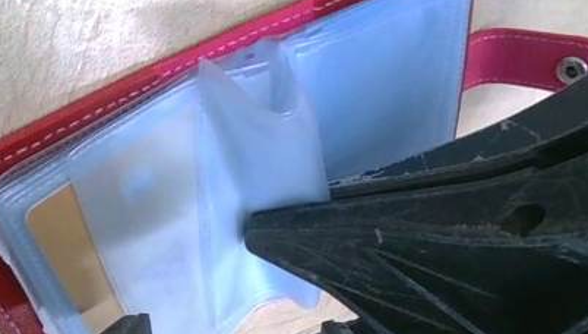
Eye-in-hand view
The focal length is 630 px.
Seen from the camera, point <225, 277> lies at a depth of 18.1 centimeters.
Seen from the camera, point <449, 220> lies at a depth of 14.3 centimeters.
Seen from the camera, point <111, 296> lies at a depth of 15.9 centimeters.
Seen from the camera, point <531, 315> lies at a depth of 15.2 centimeters.
